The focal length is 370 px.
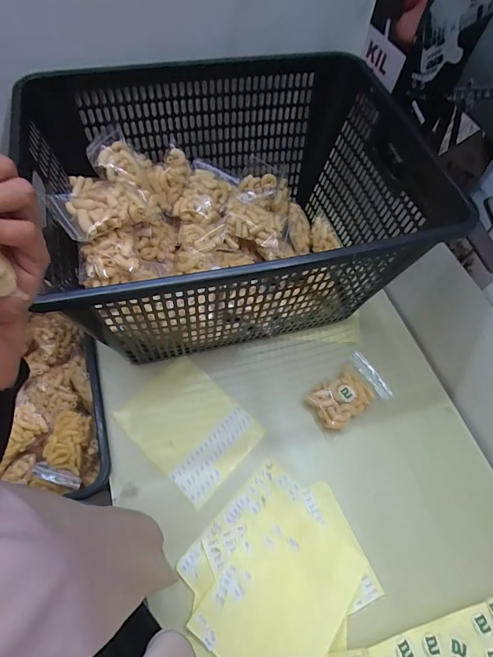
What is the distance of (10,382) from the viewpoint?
32.2cm

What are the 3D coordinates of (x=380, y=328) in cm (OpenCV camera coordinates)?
(26.7, -0.1, 73.9)

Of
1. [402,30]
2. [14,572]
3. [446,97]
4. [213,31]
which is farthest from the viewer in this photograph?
[213,31]

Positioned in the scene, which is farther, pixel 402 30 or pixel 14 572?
pixel 402 30

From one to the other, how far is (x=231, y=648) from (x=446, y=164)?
2.428 ft

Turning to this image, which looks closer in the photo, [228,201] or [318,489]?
[318,489]

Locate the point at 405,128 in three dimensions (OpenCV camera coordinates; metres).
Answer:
(0.269, -0.338, 0.624)

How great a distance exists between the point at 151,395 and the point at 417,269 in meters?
0.51

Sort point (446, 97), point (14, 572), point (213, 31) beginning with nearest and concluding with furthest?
1. point (14, 572)
2. point (446, 97)
3. point (213, 31)

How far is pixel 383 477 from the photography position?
0.63 m

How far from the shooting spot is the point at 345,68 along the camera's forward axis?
2.051 feet

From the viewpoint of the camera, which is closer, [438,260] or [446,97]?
[446,97]

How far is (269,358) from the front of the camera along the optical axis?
69.7 cm

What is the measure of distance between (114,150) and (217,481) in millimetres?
562

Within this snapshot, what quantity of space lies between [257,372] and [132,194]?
36.5cm

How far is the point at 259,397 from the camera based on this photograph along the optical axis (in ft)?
2.15

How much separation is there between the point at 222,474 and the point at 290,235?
45.5 centimetres

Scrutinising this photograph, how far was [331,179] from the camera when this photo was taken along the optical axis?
0.75 metres

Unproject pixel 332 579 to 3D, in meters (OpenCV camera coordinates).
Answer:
(0.119, 0.348, 0.519)

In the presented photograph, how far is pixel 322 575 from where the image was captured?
52.1cm

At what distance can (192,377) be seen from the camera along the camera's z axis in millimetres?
661

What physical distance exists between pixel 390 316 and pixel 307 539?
1.416ft

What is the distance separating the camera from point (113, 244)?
541 millimetres
